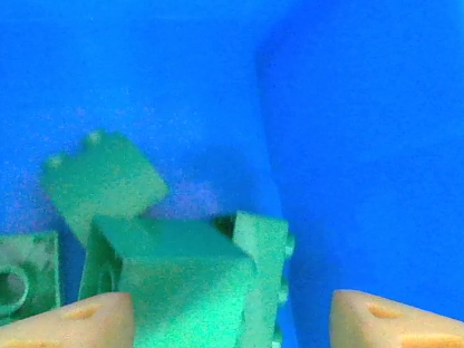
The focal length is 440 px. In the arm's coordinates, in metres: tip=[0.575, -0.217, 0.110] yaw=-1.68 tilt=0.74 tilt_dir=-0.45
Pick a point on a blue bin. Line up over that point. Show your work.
Blue bin: at (336, 58)
Going straight down, the gripper lands at: (205, 305)
Offset right in the picture: about 0.037 m
Offset up in the picture: about 0.070 m
Picture right, in the arm's axes = (cos(yaw), sin(yaw)) = (cos(-1.68), sin(-1.68)) = (-0.109, -0.994)
Picture up, in the arm's axes = (-sin(yaw), cos(yaw)) = (0.994, -0.109)
Move = offset right * picture right + offset up * picture up = 0.037 * (-0.109, -0.994) + 0.070 * (0.994, -0.109) = (0.066, -0.044) m
New position = tip + move = (0.575, -0.217) + (0.066, -0.044) = (0.641, -0.261) m
Distance to move = sqrt(0.066^2 + (-0.044)^2) = 0.079 m
Lined up to begin with (within 0.02 m)? 0.079 >= 0.02, so no
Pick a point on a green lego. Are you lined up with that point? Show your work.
Green lego: at (1, 278)
Going straight down, the gripper lands at: (205, 305)
Offset right in the picture: about -0.056 m
Offset up in the picture: about 0.006 m
Picture right, in the arm's axes = (cos(yaw), sin(yaw)) = (cos(-1.68), sin(-1.68)) = (-0.109, -0.994)
Picture up, in the arm's axes = (-sin(yaw), cos(yaw)) = (0.994, -0.109)
Move = offset right * picture right + offset up * picture up = -0.056 * (-0.109, -0.994) + 0.006 * (0.994, -0.109) = (0.012, 0.055) m
New position = tip + move = (0.575, -0.217) + (0.012, 0.055) = (0.587, -0.162) m
Distance to move = sqrt(0.012^2 + 0.055^2) = 0.056 m
Lined up (within 0.02 m)? 0.056 >= 0.02, so no
